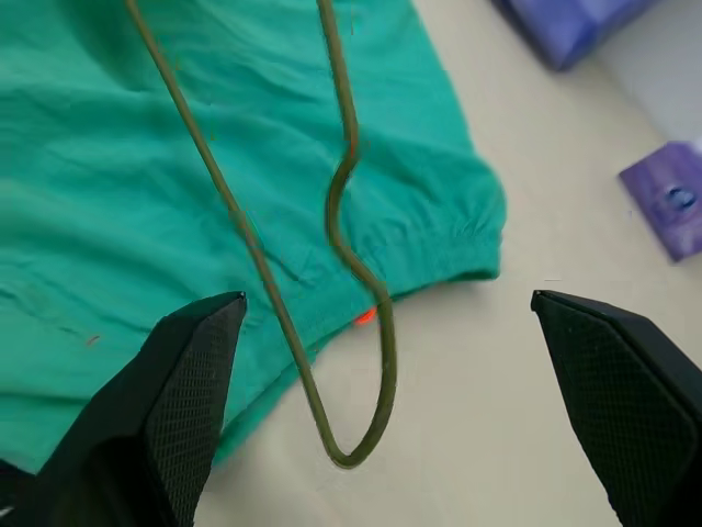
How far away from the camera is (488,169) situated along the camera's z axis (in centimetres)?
29.3

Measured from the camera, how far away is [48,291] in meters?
0.170

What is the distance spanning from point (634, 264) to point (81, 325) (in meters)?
0.487

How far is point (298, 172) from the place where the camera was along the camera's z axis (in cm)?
24.1

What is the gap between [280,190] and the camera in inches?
9.10

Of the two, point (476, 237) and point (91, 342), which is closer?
point (91, 342)

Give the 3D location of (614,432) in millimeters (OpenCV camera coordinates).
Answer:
(46, 29, 73)

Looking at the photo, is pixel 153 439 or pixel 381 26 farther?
pixel 381 26

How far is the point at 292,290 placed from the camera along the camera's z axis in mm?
218

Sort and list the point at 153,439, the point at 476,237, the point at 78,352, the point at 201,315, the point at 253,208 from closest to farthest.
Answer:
the point at 153,439 < the point at 201,315 < the point at 78,352 < the point at 253,208 < the point at 476,237

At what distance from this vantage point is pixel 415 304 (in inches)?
10.74

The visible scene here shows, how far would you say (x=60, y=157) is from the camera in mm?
190

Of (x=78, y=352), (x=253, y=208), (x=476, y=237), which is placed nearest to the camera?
(x=78, y=352)

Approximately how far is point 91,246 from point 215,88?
122 mm

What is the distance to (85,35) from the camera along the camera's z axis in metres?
0.219

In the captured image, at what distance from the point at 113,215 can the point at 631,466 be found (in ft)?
0.651

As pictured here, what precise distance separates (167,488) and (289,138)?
21.6 cm

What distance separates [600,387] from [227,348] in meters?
0.072

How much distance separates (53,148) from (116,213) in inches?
1.59

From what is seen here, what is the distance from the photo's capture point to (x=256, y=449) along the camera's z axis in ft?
0.618

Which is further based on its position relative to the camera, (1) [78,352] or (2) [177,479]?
(1) [78,352]

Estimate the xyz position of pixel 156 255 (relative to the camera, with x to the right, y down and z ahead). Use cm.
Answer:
(-8.2, -0.4, 18.6)

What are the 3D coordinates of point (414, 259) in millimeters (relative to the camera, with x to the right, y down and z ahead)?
(40, -2, 253)
